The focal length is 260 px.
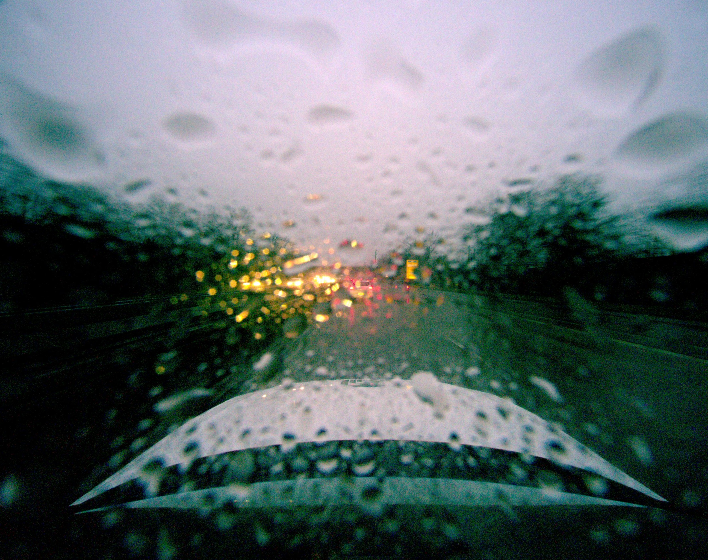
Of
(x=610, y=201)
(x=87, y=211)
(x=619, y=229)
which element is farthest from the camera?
(x=610, y=201)

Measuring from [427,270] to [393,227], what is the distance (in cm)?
1231

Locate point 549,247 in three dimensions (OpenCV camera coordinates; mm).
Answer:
(17713, -2829, 24636)

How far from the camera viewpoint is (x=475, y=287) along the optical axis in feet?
121

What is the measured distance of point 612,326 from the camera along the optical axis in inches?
328

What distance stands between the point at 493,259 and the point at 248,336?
3189 cm

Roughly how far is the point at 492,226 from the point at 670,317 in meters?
24.3

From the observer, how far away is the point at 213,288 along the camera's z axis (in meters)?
36.8

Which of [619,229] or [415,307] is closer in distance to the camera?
[619,229]

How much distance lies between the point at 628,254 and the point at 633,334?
54.5 feet

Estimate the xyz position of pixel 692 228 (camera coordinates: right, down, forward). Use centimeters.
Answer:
(1915, -281, 1521)

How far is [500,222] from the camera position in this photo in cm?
2842

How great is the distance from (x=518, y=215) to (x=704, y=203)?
15187 millimetres

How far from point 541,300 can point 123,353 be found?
2126cm

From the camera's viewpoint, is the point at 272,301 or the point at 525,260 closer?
the point at 272,301

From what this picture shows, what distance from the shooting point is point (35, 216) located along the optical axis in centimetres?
1626

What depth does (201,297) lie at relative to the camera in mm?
4916

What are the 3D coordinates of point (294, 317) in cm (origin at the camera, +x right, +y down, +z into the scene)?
(-249, 149, 1020)

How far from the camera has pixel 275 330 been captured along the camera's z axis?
764 centimetres

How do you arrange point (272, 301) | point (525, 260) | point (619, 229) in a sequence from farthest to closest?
point (525, 260) > point (619, 229) > point (272, 301)

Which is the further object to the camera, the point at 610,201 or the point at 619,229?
the point at 610,201

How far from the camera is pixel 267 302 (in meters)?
9.54

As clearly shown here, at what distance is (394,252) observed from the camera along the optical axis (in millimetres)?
60596
